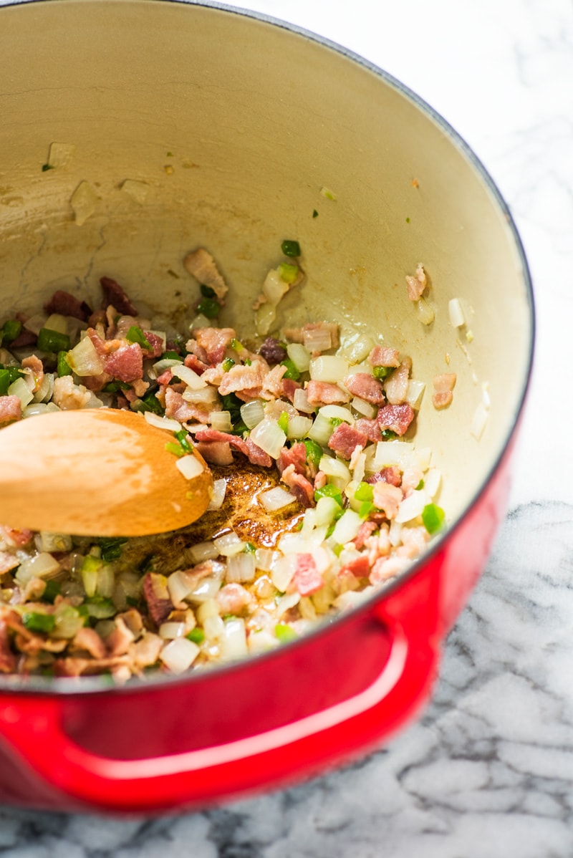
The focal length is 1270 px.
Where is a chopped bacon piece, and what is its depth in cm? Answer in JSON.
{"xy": [238, 445], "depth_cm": 45.5}
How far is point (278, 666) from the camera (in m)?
0.326
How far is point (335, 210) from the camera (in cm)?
45.3
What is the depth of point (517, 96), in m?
0.521
